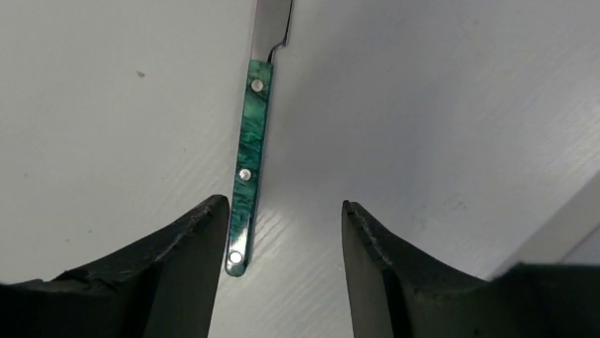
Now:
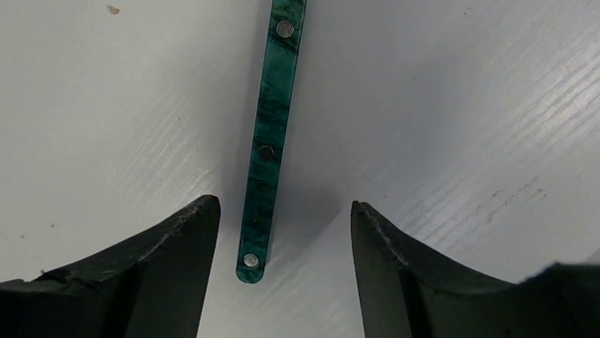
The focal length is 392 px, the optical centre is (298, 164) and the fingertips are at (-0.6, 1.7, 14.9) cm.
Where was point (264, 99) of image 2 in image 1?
[244, 135]
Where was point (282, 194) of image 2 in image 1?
[259, 206]
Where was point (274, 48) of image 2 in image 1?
[250, 98]
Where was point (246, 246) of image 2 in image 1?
[232, 245]
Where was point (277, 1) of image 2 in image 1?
[252, 66]
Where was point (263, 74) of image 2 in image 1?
[243, 117]
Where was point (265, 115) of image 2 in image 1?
[245, 146]
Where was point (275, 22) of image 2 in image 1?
[250, 80]
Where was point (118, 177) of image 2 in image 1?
[139, 194]
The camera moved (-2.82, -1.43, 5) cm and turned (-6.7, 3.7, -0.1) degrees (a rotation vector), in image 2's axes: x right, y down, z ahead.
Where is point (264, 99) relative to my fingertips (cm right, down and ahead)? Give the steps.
Match in image 1: (244, 135)
Lens distortion: small
With the camera's turn undone = (244, 135) rotated by (6.7, -3.7, 0.1) degrees = (217, 88)
Disparity in x = 217 − 264 = -47 px
Pixels from centre = 217 − 298 = -81 px
Depth = (focal length × move right − pixels from centre × move ahead) / disparity = (392 × (-2.82) − (-81) × 5) / (-47) = (-1105.44 − (-405)) / (-47) = -700.44 / (-47) = 14.9 cm
Right of the camera = (x − centre x) × depth / focal length = (264 − 298) × 14.9 / 392 = -1.3 cm
Down from the camera = (y − centre y) × depth / focal length = (99 − 164) × 14.9 / 392 = -2.5 cm
Offset = (right, down, depth) − fingertips = (-1.3, -2.5, 14.9) − (-0.6, 1.7, 14.9) = (-0.7, -4.2, 0.0) cm
If I closed now, would that point be between the fingertips? no
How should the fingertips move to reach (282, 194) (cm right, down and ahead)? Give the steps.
Match in image 1: (259, 206)
Lens distortion: small
With the camera's turn undone = (259, 206) rotated by (6.7, -3.7, 0.1) degrees = (233, 160)
Disparity in x = 233 − 282 = -49 px
Pixels from centre = 233 − 298 = -65 px
Depth = (focal length × move right − pixels from centre × move ahead) / disparity = (392 × (-2.82) − (-65) × 5) / (-49) = (-1105.44 − (-325)) / (-49) = -780.44 / (-49) = 15.9 cm
Right of the camera = (x − centre x) × depth / focal length = (282 − 298) × 15.9 / 392 = -0.6 cm
Down from the camera = (y − centre y) × depth / focal length = (194 − 164) × 15.9 / 392 = 1.2 cm
Offset = (right, down, depth) − fingertips = (-0.6, 1.2, 15.9) − (-0.6, 1.7, 14.9) = (0.0, -0.5, 1.0) cm
If I closed now, would that point be between the fingertips? maybe
